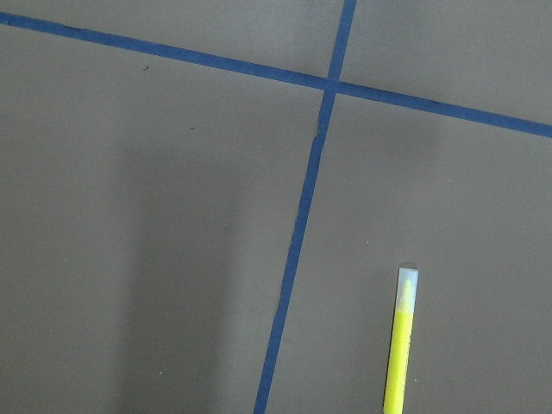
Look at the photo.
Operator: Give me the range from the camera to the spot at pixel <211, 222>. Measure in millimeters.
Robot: Around 348 mm.
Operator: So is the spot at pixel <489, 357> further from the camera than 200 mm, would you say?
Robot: Yes
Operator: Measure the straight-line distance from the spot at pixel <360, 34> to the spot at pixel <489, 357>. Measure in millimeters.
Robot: Estimated: 301 mm.
